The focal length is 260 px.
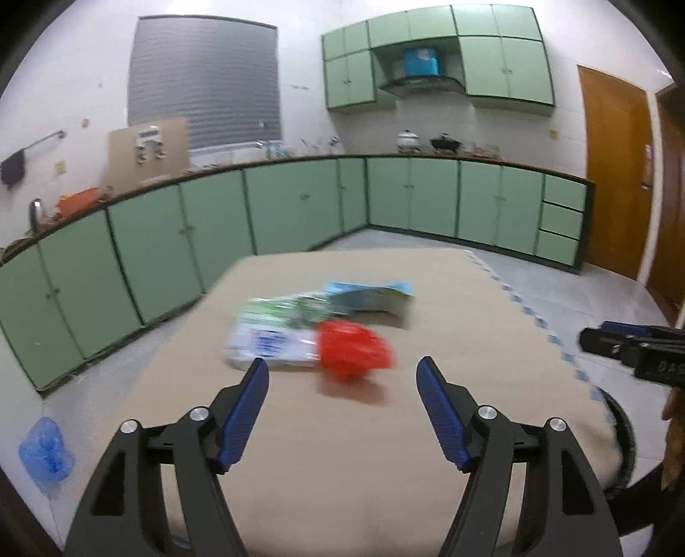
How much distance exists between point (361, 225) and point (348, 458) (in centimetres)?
252.1

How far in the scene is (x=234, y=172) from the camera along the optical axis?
54.44 inches

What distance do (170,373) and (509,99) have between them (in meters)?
2.530

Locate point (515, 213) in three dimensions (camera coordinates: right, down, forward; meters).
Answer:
(1.371, -0.621, 1.700)

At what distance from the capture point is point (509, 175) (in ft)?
5.244

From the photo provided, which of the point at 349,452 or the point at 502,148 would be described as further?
the point at 502,148

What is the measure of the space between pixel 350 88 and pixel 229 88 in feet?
4.143

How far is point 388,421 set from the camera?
0.691 feet

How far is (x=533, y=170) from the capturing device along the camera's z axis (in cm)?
145.4

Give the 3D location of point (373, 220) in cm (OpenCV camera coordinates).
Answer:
(30.7, -72.0, 260.1)

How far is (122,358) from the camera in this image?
98.1 cm

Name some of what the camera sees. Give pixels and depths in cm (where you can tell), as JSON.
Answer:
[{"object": "beige floor mat", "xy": [342, 450], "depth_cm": 18.7}, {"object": "crumpled red wrapper", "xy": [353, 351], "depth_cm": 23.0}, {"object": "blue plastic bag", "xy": [45, 450]}, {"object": "blue carton", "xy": [370, 296], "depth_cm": 35.1}, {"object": "wooden door", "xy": [616, 171]}]

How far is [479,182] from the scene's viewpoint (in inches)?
70.36

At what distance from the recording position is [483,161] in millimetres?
1688

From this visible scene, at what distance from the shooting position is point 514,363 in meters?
0.252

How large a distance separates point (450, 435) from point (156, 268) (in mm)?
1540

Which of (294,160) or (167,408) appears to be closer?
(167,408)

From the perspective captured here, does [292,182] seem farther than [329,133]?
No
